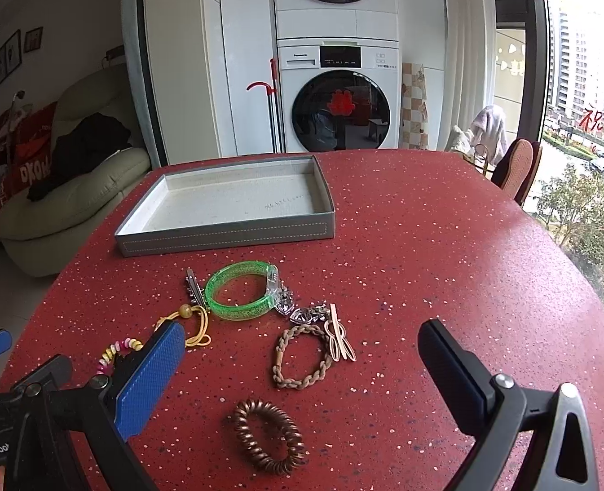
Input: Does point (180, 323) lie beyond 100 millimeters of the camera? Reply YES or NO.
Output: YES
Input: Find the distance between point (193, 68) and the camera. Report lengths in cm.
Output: 86 centimeters
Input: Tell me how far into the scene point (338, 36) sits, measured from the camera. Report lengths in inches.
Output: 39 inches
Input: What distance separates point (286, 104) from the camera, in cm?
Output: 121 centimeters
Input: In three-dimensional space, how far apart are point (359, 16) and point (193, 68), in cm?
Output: 78 centimeters
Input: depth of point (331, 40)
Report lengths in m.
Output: 1.01 meters
